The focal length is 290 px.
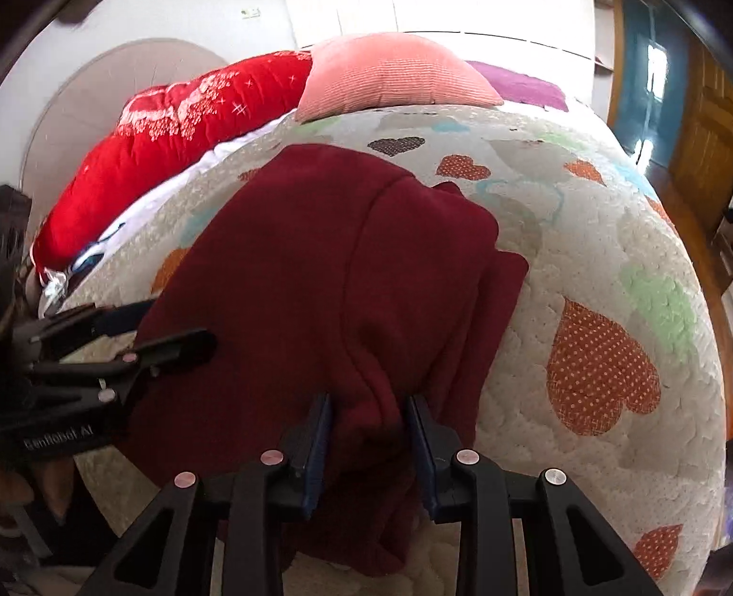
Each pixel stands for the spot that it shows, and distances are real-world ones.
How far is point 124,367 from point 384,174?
18.1 centimetres

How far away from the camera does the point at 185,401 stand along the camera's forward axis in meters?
0.121

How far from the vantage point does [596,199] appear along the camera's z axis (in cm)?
24.3

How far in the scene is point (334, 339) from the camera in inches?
4.86

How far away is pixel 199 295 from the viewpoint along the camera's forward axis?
14.8cm

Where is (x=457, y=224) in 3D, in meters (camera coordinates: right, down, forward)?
(0.049, -0.041, 0.152)

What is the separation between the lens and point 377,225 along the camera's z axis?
0.154m

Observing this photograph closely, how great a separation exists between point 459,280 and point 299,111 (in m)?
0.547

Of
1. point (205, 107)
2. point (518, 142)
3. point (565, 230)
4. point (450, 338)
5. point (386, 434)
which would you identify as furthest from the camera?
point (205, 107)

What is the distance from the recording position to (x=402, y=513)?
0.100m

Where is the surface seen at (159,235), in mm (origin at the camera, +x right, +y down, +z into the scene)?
(-286, -95, 330)

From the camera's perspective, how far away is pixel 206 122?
0.488m

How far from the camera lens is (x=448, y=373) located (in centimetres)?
12.1

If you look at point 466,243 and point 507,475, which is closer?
point 507,475

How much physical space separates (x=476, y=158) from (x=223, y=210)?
0.291m

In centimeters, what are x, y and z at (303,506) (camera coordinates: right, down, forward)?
(-1.6, 5.1, 5.8)

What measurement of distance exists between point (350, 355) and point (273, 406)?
0.134 ft

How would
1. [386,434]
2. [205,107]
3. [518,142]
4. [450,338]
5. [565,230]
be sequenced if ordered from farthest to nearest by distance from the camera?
[205,107]
[518,142]
[565,230]
[450,338]
[386,434]

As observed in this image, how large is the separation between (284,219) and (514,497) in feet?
0.553

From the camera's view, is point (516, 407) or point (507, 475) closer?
point (507, 475)

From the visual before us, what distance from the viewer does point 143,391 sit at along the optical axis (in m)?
0.094

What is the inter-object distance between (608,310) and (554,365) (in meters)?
0.074

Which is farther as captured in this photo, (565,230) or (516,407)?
(565,230)
